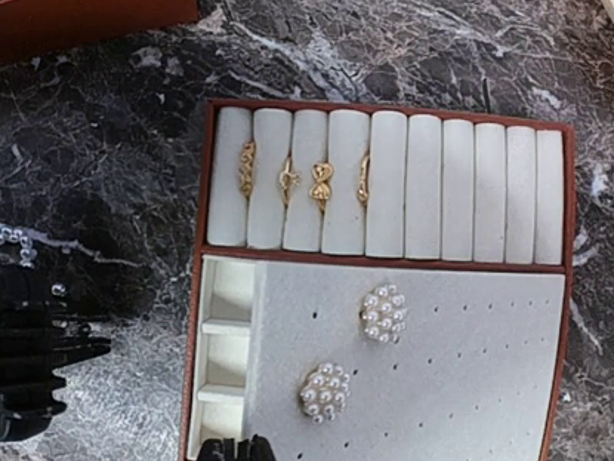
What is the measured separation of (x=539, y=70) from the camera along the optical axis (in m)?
0.219

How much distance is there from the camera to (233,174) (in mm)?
198

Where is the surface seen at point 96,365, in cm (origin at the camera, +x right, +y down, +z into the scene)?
(-9.6, 6.4, 21.6)

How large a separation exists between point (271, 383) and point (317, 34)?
17.2cm

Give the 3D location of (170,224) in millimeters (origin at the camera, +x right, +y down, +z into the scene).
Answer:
(-60, -2, 219)

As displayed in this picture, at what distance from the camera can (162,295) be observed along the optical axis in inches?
8.55

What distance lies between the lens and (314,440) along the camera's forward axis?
109mm

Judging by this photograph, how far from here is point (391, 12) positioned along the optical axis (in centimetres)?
22.2

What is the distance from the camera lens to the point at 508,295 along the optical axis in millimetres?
160

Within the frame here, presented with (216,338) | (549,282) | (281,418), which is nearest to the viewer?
(281,418)

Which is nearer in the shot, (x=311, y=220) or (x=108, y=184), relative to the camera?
(x=311, y=220)

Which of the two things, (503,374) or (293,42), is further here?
(293,42)

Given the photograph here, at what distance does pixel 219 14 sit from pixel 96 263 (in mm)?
132

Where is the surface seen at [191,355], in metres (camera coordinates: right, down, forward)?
(-0.045, 0.050, 0.193)

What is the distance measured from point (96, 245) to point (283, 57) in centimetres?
12.2

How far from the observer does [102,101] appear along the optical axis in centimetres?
22.3

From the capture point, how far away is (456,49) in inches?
8.70

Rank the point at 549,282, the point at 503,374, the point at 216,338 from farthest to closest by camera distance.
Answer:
the point at 216,338, the point at 549,282, the point at 503,374

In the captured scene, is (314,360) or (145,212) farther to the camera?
(145,212)

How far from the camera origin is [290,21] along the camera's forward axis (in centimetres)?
22.3

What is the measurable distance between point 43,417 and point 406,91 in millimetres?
193

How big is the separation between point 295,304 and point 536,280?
11.2 cm

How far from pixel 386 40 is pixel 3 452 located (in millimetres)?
282
